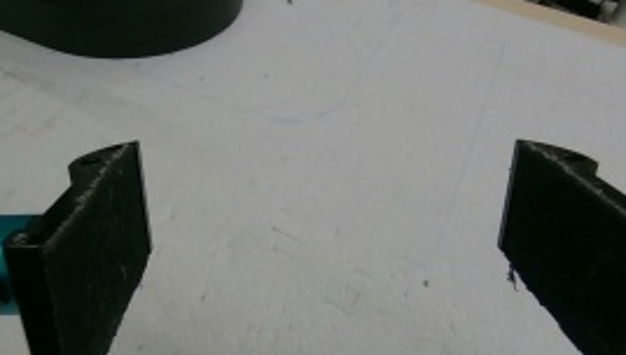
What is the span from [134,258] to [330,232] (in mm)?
119

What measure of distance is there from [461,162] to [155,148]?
0.147m

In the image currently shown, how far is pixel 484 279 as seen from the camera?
20.5 cm

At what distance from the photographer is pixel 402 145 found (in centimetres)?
25.7

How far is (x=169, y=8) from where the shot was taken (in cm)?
27.3

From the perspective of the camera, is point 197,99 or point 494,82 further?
point 494,82

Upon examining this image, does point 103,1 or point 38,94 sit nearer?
point 38,94

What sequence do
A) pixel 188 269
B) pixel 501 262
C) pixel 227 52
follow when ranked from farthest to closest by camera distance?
pixel 227 52
pixel 501 262
pixel 188 269

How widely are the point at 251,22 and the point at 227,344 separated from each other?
22.0cm

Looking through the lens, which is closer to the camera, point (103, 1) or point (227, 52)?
point (227, 52)

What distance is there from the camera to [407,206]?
228 millimetres

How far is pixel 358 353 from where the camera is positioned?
175mm

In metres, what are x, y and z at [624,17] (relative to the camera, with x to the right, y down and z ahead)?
(1.008, -0.518, 1.721)

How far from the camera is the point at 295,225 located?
0.696ft

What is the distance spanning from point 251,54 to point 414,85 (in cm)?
9.6

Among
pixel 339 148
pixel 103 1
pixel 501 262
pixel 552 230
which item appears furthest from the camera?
pixel 103 1

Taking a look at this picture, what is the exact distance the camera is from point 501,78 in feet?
1.020

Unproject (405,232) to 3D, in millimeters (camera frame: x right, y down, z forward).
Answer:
(39, 23, 217)

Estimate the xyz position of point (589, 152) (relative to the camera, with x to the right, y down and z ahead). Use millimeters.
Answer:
(142, -12, 270)

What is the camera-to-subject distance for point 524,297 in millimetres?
200

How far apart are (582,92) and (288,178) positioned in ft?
0.640

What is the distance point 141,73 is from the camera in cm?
27.4
